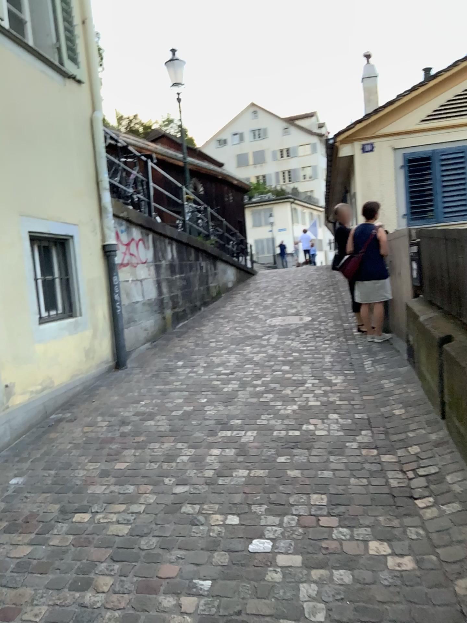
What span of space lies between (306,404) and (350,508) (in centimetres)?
164

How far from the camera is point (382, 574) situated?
209 cm

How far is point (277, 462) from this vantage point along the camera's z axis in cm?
319

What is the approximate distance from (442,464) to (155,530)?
5.22 feet

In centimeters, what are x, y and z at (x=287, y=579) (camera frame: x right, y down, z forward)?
(22, 112, 210)

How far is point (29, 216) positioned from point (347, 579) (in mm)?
3722

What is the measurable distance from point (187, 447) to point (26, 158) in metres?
2.84

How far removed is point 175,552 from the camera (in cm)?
234

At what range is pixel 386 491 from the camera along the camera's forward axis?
2.71 metres

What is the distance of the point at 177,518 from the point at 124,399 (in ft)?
7.33

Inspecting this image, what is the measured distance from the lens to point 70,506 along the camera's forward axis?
283 cm

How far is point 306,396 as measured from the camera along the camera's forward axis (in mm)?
4391

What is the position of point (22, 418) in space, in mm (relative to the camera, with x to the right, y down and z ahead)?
(-1668, 902, 4090)

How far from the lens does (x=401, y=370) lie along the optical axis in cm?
478

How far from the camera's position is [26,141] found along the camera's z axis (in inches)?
177

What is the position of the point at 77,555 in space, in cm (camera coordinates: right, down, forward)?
(-71, 115, 237)

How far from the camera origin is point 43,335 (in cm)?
447

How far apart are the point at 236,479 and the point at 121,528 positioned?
0.72 metres
